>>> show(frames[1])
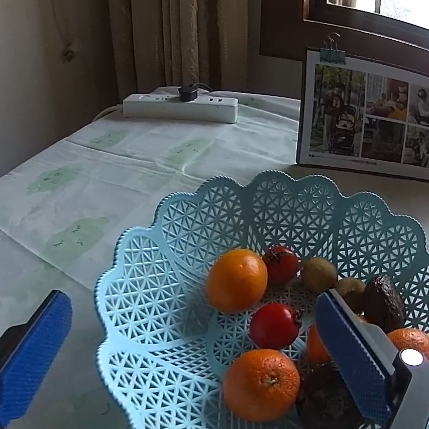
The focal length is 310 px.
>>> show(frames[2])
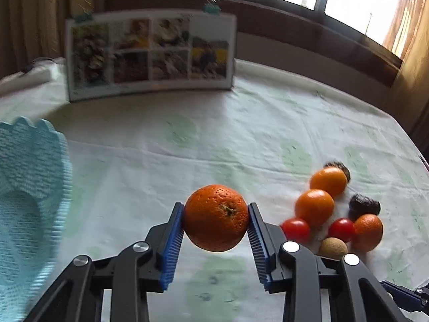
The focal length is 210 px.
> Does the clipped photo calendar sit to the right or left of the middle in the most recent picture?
left
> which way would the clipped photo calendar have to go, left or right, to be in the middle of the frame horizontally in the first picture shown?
left
